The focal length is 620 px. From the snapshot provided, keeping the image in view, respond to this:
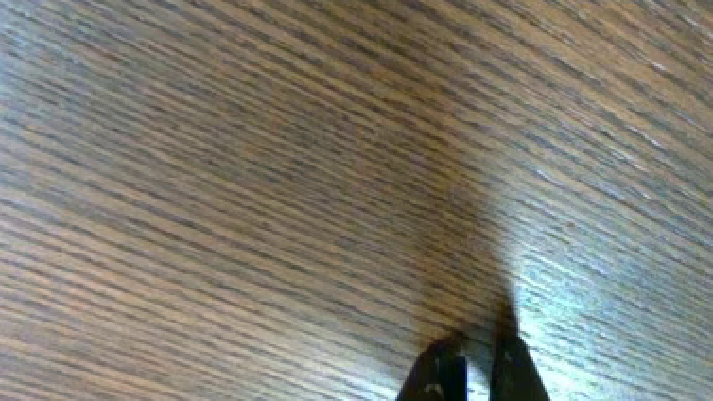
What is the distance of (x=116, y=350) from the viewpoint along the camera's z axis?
9.7 cm

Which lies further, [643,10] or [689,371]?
[689,371]

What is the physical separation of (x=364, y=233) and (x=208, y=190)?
0.021m

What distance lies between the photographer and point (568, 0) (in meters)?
0.069

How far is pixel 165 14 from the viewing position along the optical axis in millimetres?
73

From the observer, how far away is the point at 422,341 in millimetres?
95

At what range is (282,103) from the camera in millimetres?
78

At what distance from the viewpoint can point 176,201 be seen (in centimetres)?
8.5

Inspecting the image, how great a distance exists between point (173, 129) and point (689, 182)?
6.9 cm

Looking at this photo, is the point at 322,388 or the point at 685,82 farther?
the point at 322,388

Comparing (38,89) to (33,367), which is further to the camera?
(33,367)

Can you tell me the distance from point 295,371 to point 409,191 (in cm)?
3.5

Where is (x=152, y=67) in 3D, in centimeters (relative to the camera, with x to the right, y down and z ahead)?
(-2.4, -1.6, 7.6)

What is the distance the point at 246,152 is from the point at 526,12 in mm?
39

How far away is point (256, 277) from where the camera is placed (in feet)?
0.296

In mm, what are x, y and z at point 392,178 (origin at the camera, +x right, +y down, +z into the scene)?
(5, -3, 82)

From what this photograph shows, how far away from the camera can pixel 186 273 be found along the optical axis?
9.0 cm

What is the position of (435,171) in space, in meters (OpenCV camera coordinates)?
(0.011, -0.004, 0.081)

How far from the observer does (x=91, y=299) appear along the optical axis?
0.093 m

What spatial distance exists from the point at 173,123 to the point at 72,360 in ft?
0.138

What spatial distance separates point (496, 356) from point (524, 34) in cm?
5.0
